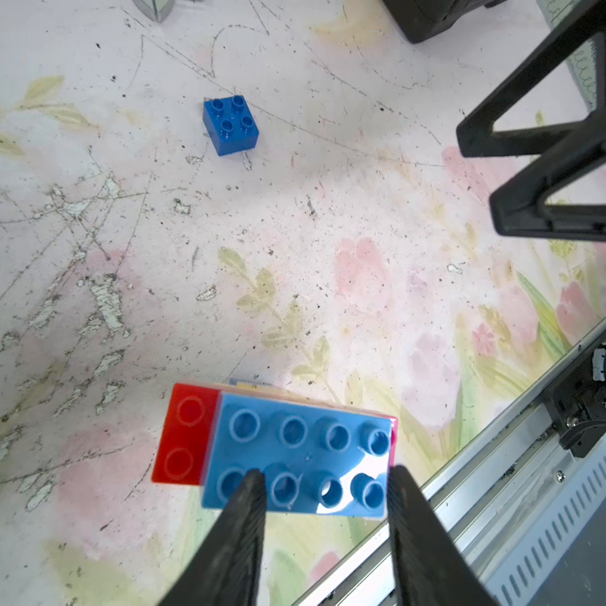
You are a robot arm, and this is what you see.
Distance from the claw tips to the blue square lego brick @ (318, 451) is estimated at 1.7 cm.
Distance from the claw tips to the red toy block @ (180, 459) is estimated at 5.6 cm.
